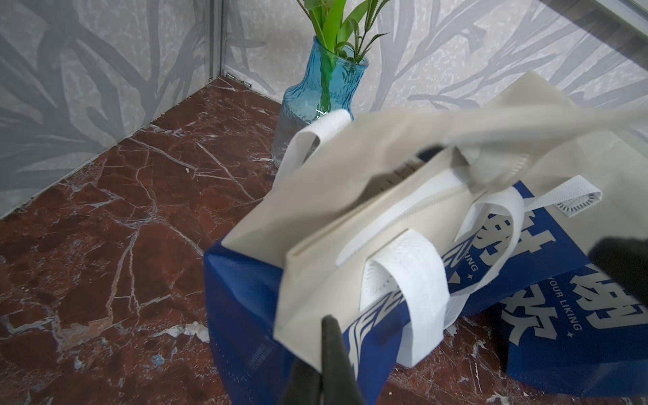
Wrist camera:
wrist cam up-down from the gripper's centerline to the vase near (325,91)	7.2 cm up
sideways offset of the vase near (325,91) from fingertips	0.4 cm to the right
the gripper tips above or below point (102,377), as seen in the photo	above
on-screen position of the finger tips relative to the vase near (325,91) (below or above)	below
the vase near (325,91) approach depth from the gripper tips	30.4 cm
